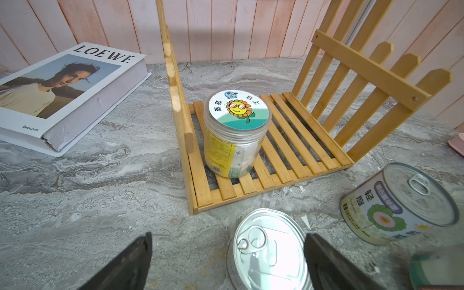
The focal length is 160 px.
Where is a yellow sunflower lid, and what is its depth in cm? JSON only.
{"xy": [239, 109], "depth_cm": 19.6}
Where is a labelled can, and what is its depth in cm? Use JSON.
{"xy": [400, 203], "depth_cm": 17.4}
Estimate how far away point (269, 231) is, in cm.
15.9
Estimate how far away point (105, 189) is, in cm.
22.7
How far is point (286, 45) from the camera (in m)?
0.59
